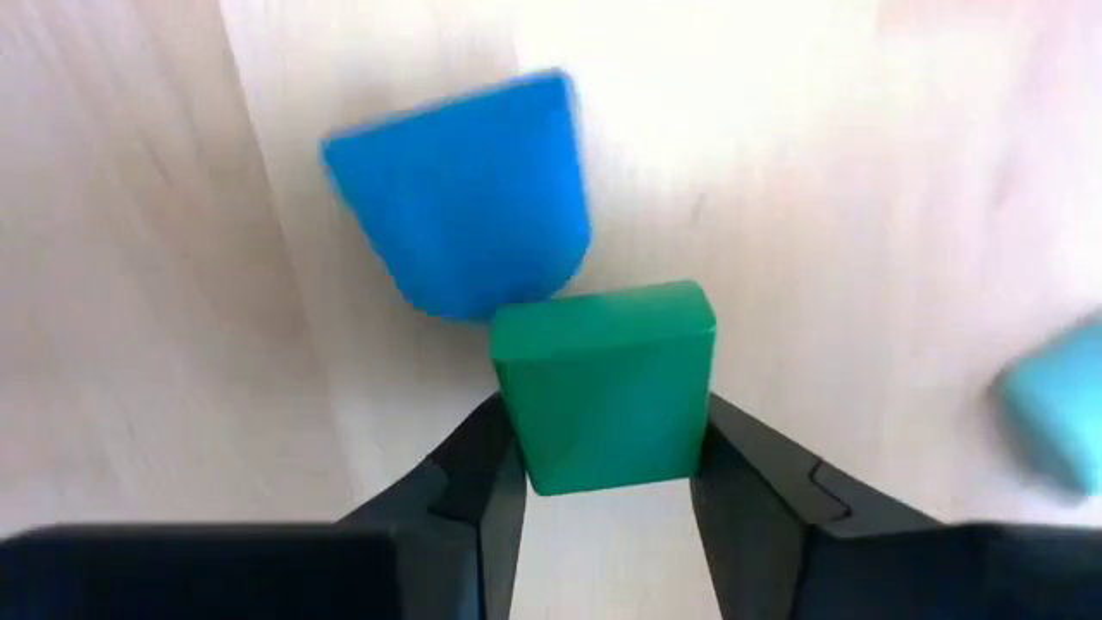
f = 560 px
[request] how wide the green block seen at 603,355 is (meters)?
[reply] Around 0.029 m
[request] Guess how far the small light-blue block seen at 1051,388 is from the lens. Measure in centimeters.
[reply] Around 11.9 cm
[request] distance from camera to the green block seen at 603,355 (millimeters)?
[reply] Around 75 mm
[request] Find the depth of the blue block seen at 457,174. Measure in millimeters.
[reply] Around 89 mm
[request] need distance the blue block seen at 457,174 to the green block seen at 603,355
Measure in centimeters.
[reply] Around 3.8 cm
